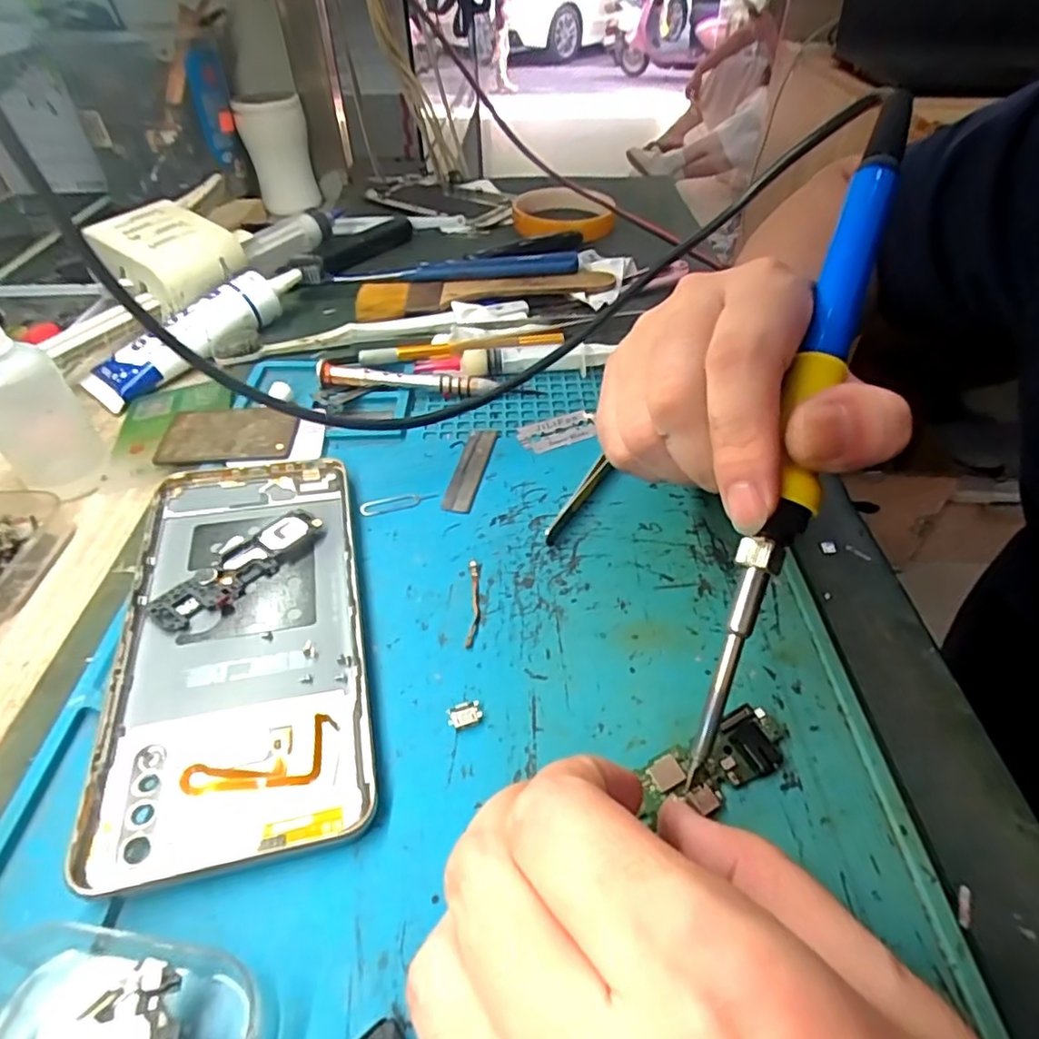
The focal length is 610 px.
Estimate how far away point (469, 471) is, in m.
0.275
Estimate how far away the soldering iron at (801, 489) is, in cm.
17.7
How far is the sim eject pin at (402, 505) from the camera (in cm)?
26.2
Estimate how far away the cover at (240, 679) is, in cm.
21.3
